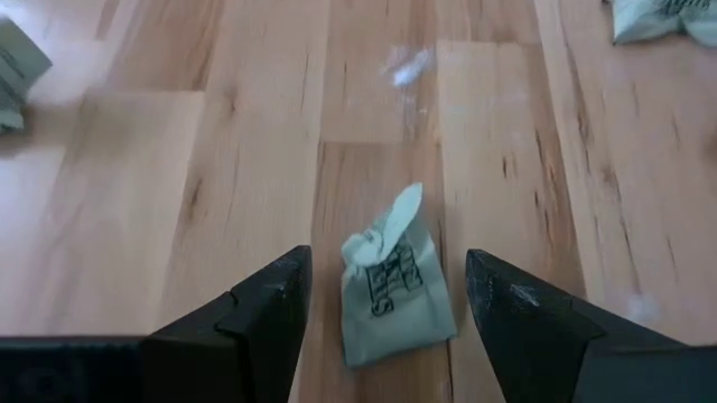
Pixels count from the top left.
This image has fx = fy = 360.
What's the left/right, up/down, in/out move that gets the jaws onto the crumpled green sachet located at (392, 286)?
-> Left: 0.1 centimetres, then down: 0.5 centimetres, then back: 0.2 centimetres.
